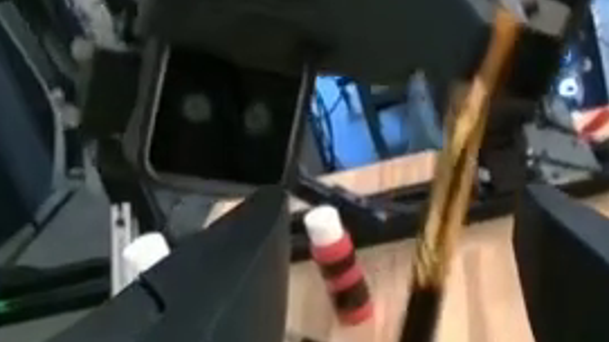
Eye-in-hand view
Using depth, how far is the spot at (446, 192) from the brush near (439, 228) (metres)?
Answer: 0.006 m
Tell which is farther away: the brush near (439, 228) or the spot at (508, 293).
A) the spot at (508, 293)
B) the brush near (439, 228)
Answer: A)
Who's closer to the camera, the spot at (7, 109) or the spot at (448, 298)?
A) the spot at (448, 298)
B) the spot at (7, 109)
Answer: A)
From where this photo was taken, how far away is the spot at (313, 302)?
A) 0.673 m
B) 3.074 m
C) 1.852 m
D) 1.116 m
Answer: A)
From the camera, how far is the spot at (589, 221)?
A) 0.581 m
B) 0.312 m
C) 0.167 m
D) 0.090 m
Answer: D)
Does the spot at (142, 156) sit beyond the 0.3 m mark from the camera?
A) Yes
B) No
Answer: B)
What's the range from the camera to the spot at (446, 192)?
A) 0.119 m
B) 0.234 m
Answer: A)
